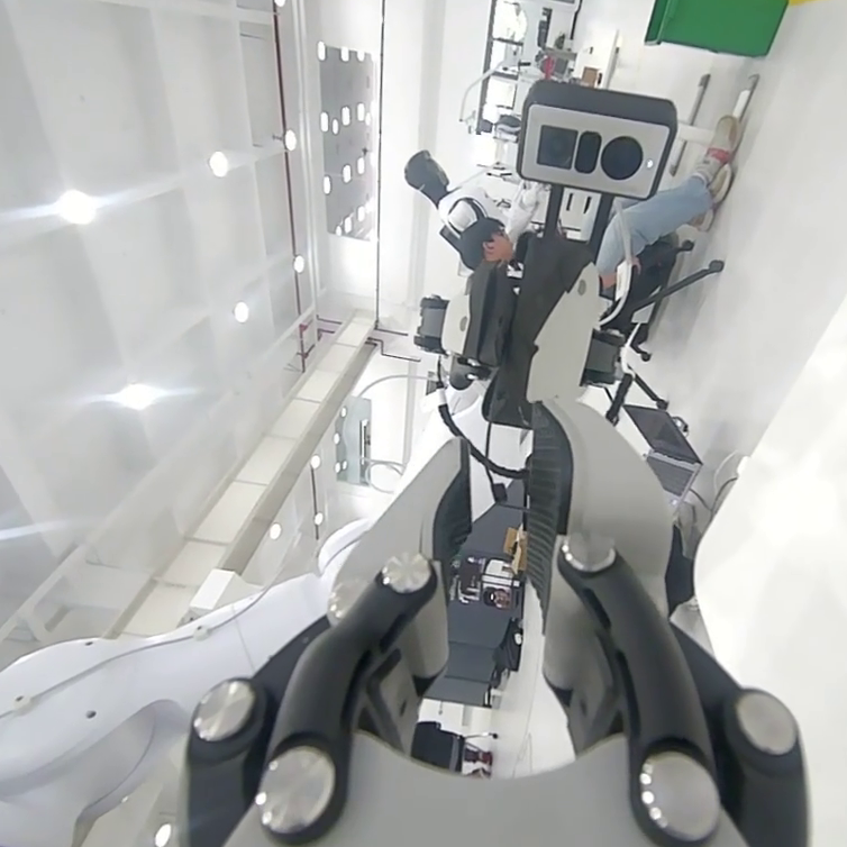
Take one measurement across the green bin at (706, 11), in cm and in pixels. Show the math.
Physical size ≈ 48.5 cm
Edges: (655, 1), (774, 35)
Size in pixels = √((774 − 655)² + (35 − 1)²) = 124 px
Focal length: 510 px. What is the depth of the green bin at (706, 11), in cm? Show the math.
Distance from the camera = focal length × physical size ÷ size in pixels = 510 × 48.5 ÷ 124 = 199.5 cm
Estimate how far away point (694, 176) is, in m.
2.208
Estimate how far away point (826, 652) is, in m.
0.340
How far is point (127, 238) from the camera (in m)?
4.220
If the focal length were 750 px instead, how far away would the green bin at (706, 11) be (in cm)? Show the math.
Distance from the camera = focal length × physical size ÷ size in pixels = 750 × 48.5 ÷ 124 = 293.3 cm
